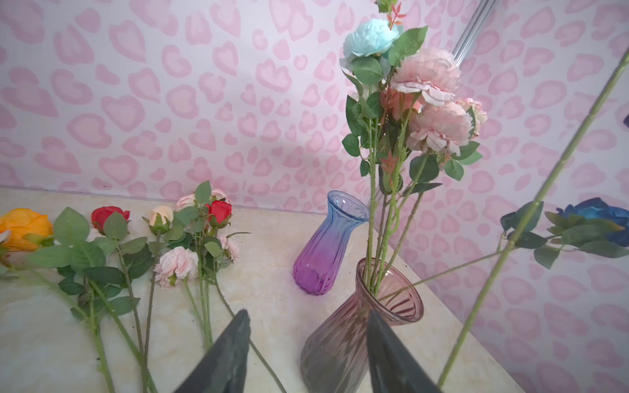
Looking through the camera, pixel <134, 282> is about thirty-eight centimetres away.
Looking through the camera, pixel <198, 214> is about fifty-two centimetres away.
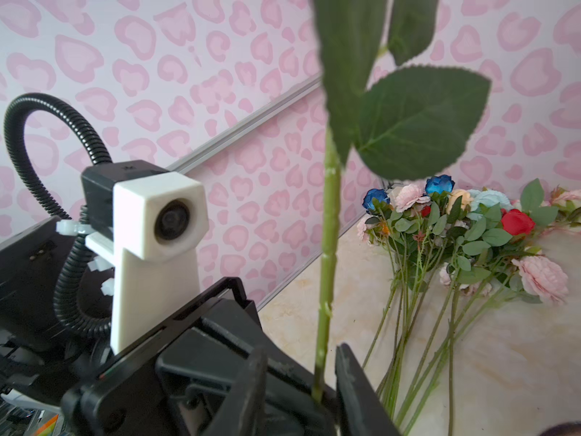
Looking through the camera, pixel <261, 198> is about seventy centimetres away.
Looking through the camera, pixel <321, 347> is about nine centimetres away.
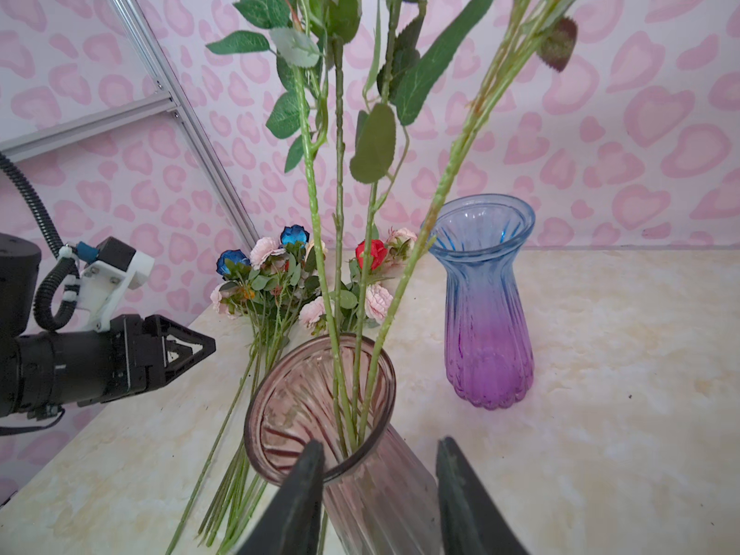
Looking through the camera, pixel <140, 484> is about forty-three centimetres away.
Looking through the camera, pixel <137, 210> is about seventy centimetres away.
